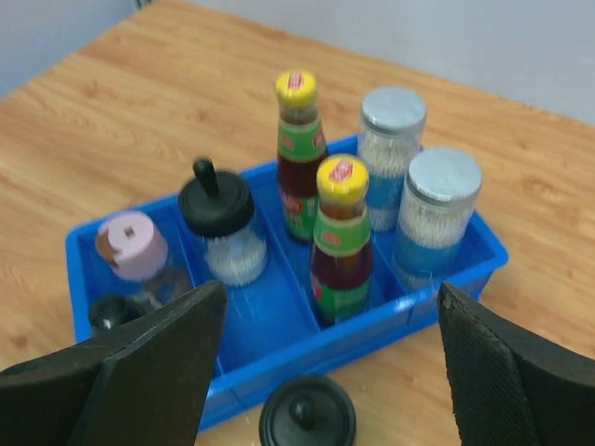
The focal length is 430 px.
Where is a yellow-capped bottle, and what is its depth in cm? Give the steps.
Pixel: (343, 255)
Edge pixels: (313, 239), (369, 239)
Apparent size = 369 - 313 = 56 px
Physical size ≈ 4.0 cm
Distance = focal length × physical size / apparent size = 430 × 4.0 / 56 = 30.7 cm
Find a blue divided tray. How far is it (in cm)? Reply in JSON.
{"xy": [279, 313], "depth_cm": 42.4}
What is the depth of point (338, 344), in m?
0.347
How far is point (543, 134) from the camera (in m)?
0.579
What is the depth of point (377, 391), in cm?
38.3
